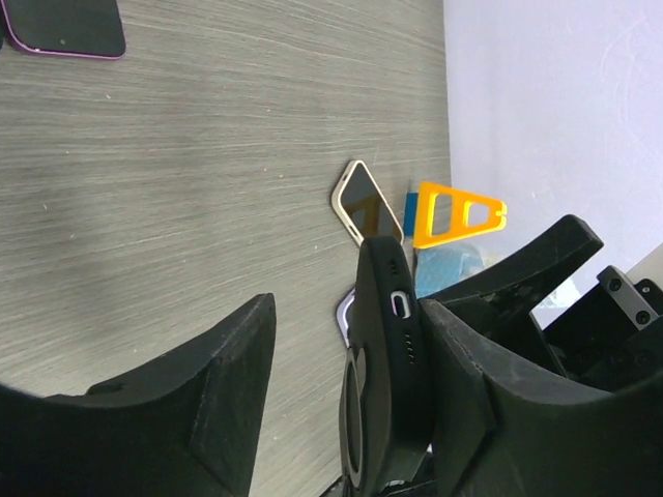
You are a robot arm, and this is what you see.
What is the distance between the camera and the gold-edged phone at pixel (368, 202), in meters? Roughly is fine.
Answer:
0.56m
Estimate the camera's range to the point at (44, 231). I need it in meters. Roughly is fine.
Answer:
0.29m
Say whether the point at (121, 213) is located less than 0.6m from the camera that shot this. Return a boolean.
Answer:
true
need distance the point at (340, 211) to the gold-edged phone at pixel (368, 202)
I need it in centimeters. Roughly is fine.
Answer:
6cm
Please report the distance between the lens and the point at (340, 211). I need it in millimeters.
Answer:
522mm
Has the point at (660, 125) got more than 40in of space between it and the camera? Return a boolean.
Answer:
false
